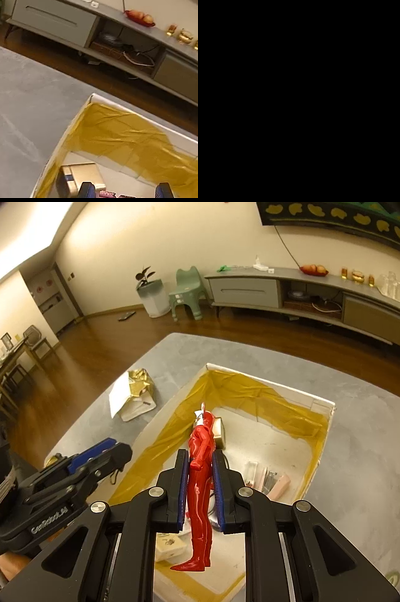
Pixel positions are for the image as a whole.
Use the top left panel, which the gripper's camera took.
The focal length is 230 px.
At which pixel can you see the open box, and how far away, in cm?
(46, 171), 21.5 cm

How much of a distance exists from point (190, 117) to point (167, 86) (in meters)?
0.35

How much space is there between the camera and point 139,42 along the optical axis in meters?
1.75

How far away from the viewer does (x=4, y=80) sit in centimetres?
48.1

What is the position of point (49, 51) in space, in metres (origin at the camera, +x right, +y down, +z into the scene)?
(-0.384, -0.371, 1.725)

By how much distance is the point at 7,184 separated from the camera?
0.29 metres

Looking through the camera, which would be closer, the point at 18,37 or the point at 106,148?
the point at 106,148

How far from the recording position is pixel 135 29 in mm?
1400

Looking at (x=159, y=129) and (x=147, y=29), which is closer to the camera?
(x=159, y=129)

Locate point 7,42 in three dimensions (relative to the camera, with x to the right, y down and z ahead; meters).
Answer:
(-0.704, -0.448, 1.629)

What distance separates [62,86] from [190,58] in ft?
3.67

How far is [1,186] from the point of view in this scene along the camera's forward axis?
281mm

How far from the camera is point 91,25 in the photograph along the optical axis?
1444 millimetres

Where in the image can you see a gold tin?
(80, 182)

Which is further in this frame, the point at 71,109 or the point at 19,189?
the point at 71,109

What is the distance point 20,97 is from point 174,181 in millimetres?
337

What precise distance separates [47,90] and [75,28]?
3.532 feet

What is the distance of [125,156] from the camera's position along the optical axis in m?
0.35

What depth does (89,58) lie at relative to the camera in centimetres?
174.5
